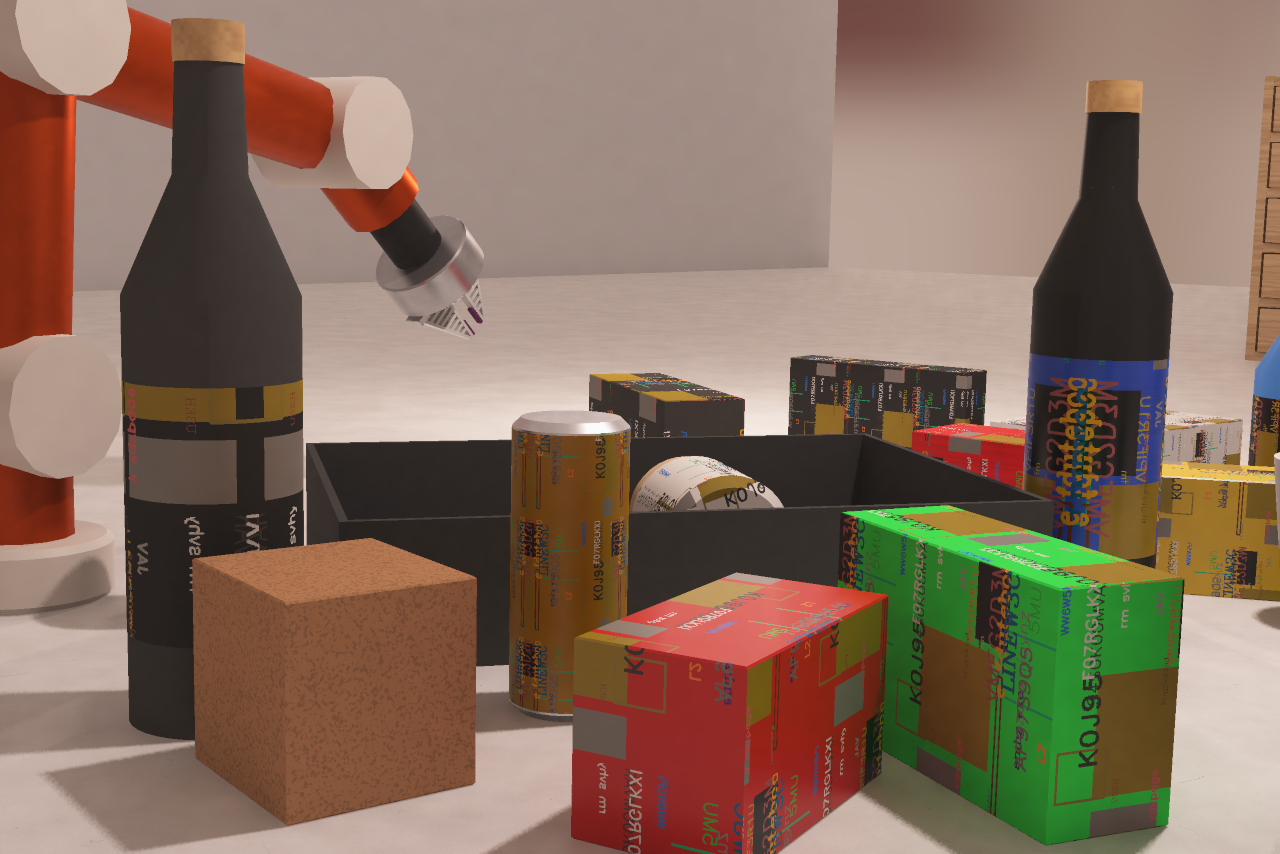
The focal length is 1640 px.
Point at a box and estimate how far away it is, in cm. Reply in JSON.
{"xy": [334, 676], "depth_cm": 60.5}
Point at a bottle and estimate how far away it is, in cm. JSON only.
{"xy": [204, 378], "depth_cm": 67.3}
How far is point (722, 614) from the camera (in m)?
0.62
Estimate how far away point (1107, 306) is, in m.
0.89
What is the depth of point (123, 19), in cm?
91.3
